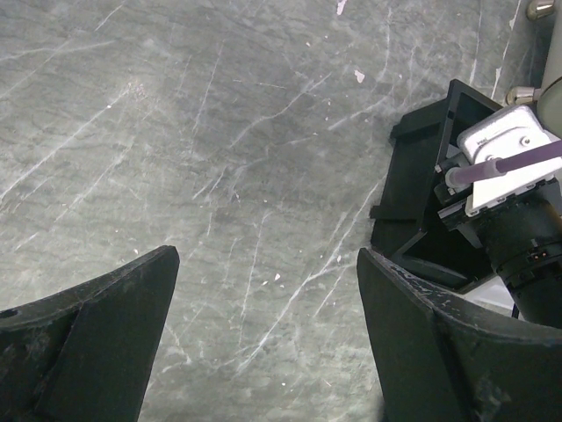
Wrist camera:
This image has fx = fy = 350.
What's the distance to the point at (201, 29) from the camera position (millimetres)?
Somewhere near 301 millimeters.
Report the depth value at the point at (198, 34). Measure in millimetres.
Maybe 300 millimeters.
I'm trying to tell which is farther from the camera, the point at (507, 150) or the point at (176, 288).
It would be the point at (176, 288).
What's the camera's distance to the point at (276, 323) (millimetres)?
Roughly 322 millimeters.
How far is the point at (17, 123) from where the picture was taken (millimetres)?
Approximately 254 millimeters.
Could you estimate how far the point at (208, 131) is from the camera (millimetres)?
Close to 302 millimeters.
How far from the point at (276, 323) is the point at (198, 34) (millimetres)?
Close to 270 millimeters.
